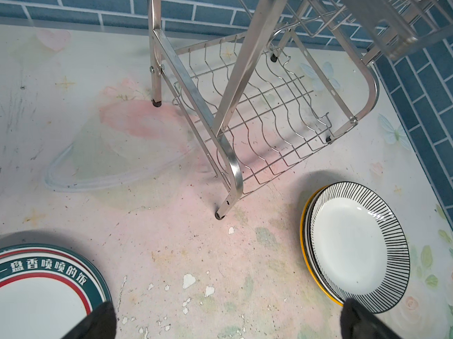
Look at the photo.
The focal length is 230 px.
[request] I need the distance from the fingertips to the white plate at (x=4, y=308). A rough figure will do. Don't use digits.
[reply] Thirty-three centimetres.
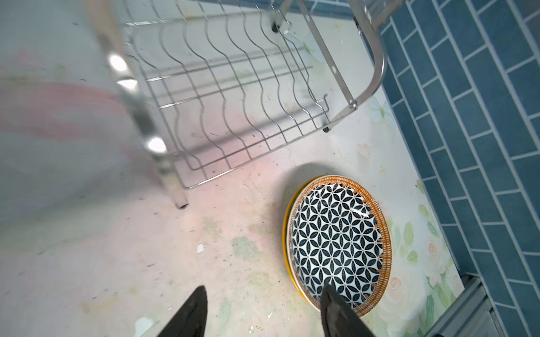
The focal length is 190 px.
[request] I need the distance from the fingertips to the patterned plate at (x=338, y=249). A rough figure will do. Don't use digits.
[reply] Twenty-seven centimetres.
